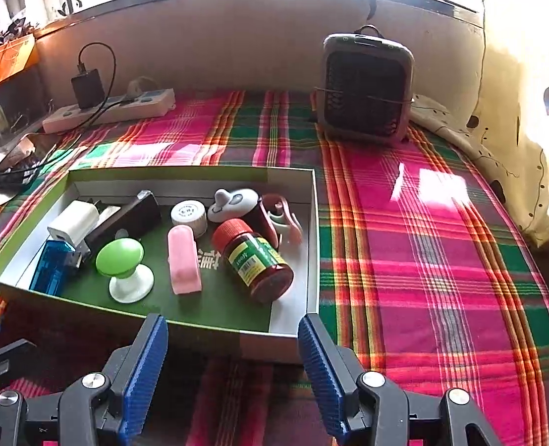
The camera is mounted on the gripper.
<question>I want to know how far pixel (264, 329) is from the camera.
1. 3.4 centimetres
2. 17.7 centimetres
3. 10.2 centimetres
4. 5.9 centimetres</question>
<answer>2. 17.7 centimetres</answer>
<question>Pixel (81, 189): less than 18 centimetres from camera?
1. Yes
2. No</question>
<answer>2. No</answer>
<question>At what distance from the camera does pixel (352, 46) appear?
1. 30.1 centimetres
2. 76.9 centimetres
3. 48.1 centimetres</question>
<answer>1. 30.1 centimetres</answer>
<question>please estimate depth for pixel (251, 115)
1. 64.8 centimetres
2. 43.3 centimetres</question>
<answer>2. 43.3 centimetres</answer>
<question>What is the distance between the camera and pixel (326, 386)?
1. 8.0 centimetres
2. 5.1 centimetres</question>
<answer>1. 8.0 centimetres</answer>
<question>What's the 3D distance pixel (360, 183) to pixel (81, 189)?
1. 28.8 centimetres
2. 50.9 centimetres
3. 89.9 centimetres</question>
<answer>1. 28.8 centimetres</answer>
